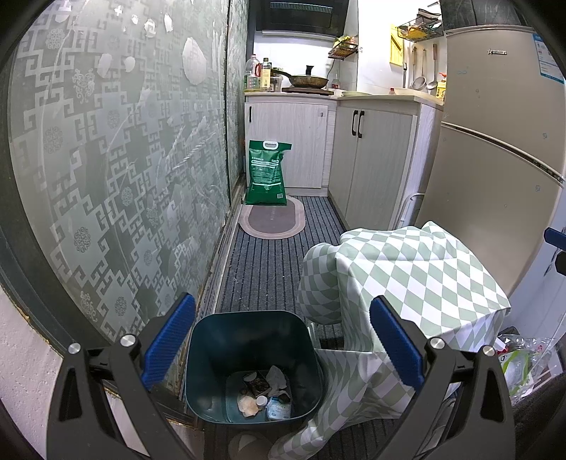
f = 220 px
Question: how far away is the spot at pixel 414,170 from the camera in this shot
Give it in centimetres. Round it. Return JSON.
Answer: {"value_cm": 56}

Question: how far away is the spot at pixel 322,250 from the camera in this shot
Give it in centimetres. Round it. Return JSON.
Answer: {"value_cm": 37}

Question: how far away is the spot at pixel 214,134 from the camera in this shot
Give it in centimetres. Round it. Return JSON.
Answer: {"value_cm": 71}

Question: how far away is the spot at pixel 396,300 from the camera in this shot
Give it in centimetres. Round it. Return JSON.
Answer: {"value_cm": 24}

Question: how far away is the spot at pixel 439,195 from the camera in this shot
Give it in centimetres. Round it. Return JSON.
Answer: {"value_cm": 49}

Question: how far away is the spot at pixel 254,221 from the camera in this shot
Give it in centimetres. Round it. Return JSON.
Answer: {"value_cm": 124}

